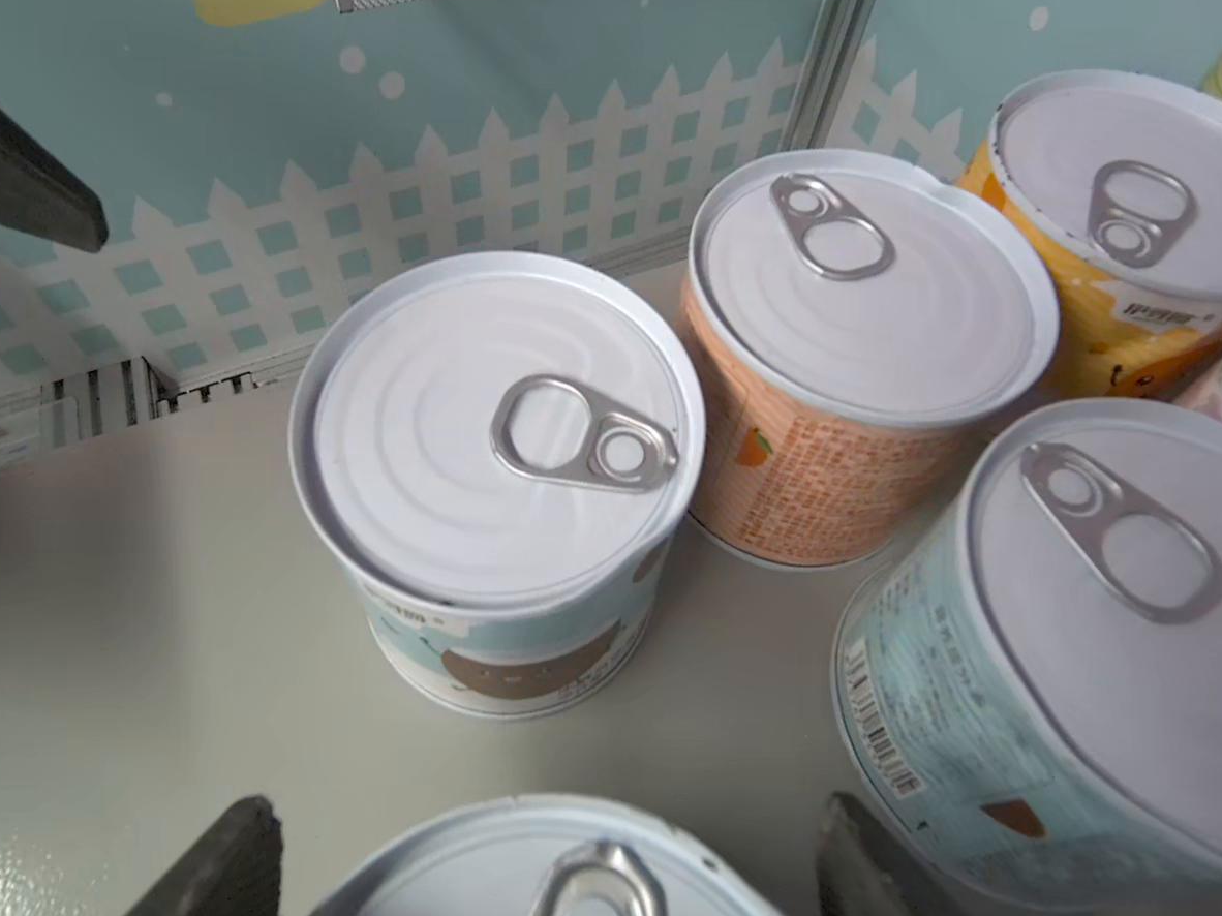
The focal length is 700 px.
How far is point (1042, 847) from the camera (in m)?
0.115
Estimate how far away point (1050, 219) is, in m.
0.155
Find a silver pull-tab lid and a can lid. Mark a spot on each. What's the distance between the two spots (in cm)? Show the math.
Silver pull-tab lid: pixel (1076, 489), depth ≈ 12.2 cm
Can lid: pixel (877, 291), depth ≈ 14.6 cm
Offset in the image plane ≈ 4.5 cm
Depth offset = 14.6 - 12.2 = 2.4 cm
Total distance = √(offset in the image plane² + depth offset²) = √(4.5² + 2.4²) = 5.1 cm
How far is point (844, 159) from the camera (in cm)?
16.6
